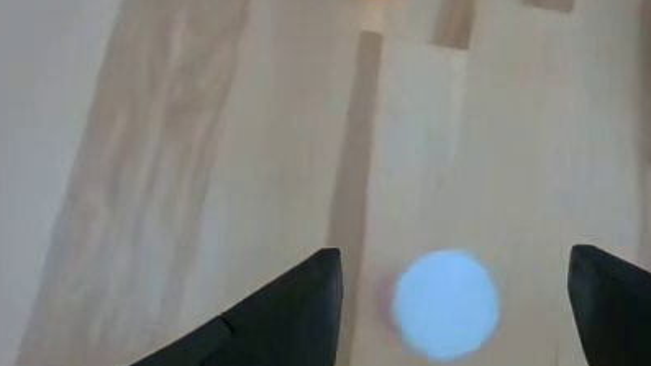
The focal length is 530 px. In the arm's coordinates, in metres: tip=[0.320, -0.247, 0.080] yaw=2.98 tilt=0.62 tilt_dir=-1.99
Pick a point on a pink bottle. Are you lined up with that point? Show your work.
Pink bottle: at (445, 307)
Going straight down, the gripper lands at: (431, 279)
Offset right in the picture ≈ 0.003 m
Offset up in the picture ≈ -0.007 m
Picture right, in the arm's axes = (cos(yaw), sin(yaw)) = (cos(2.98), sin(2.98)) = (-0.987, 0.161)
Picture up, in the arm's axes = (-sin(yaw), cos(yaw)) = (-0.161, -0.987)
Move = offset right * picture right + offset up * picture up = 0.003 * (-0.987, 0.161) + (-0.007) * (-0.161, -0.987) = (-0.002, 0.007) m
Goal = tip + move = (0.320, -0.247) + (-0.002, 0.007) = (0.318, -0.240) m
Length of the move = sqrt((-0.002)^2 + 0.007^2) = 0.007 m
Lined up (within 0.02 m)? 0.007 < 0.02, so yes
